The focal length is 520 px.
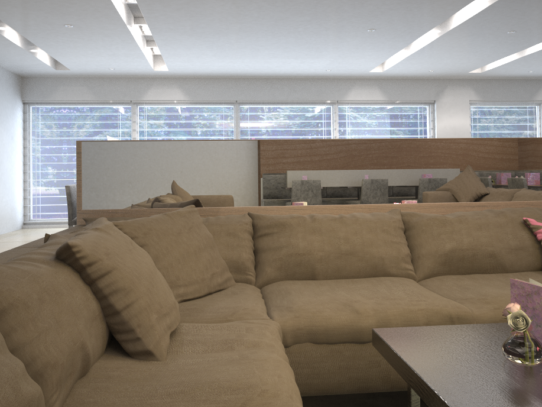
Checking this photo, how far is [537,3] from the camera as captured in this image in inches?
200

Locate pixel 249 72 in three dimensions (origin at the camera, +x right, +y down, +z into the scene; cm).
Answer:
(-36, -213, 837)

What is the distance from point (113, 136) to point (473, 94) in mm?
6390

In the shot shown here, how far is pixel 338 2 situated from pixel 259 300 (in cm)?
386

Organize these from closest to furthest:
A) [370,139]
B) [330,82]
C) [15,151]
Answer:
1. [370,139]
2. [15,151]
3. [330,82]

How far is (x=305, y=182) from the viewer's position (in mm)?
2531

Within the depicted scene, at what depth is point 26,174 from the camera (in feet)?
28.4

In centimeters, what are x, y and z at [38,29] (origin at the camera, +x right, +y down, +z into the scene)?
(-262, -195, 575)

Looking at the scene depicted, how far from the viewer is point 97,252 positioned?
132 cm

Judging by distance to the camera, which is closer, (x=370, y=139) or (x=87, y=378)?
(x=87, y=378)

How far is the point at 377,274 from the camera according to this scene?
222 cm

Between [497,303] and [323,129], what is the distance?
759 cm

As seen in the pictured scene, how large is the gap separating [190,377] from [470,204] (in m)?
1.90

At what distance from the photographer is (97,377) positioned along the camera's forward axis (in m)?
1.18

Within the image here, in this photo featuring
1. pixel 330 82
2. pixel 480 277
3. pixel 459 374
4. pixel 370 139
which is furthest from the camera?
pixel 330 82

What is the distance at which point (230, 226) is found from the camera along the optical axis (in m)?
2.24

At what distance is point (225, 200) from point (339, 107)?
23.2ft

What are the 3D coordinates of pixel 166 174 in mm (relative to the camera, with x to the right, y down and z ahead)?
(-491, -136, 2462)

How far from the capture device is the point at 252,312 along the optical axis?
5.71 ft

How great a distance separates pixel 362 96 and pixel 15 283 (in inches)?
337

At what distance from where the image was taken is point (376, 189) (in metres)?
2.57

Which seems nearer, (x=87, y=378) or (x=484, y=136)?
(x=87, y=378)

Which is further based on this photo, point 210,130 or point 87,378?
point 210,130
